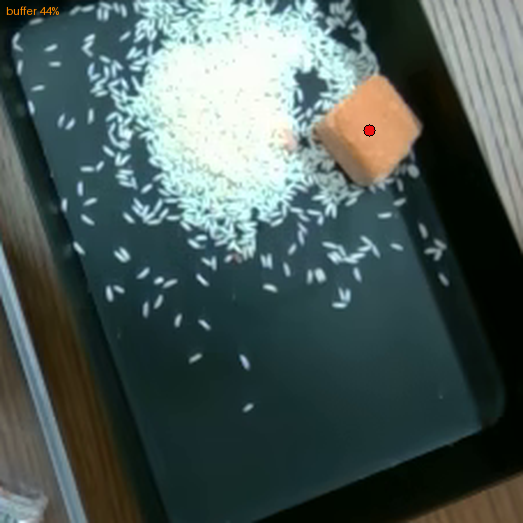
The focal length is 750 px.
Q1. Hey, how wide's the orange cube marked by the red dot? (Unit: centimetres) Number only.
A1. 4.1

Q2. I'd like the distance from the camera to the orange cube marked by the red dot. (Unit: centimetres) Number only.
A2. 33.3

